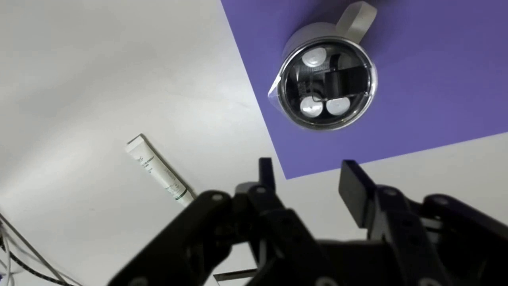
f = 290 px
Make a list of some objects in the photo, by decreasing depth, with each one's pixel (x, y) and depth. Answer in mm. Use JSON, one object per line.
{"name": "white tube", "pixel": [138, 148], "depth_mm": 419}
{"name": "purple paper sheet", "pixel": [442, 66], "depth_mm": 326}
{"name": "white mug with lid", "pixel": [325, 80], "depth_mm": 255}

